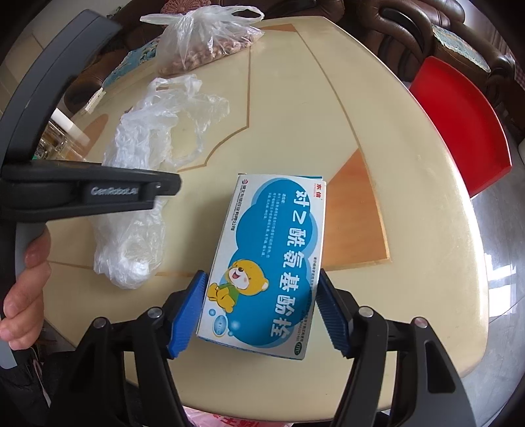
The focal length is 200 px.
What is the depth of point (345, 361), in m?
0.100
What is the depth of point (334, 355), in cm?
10.3
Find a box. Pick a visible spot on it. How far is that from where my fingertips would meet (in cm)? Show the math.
Where the fingertips would meet: pixel (261, 277), depth ~ 12.9 cm
Box: pixel (259, 298), depth ~ 10.1 cm
Forward = object depth - fingertip depth = 10.1 - 12.9 = -2.8 cm
Right of the fingertips ~ -0.1 cm
Down from the fingertips ~ 0.4 cm
Total distance = sqrt(forward**2 + right**2 + down**2) = sqrt((-2.8)**2 + (-0.1)**2 + 0.4**2) = 2.8 cm
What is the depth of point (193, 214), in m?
0.161
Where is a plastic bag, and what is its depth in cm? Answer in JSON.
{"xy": [130, 239], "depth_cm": 12.3}
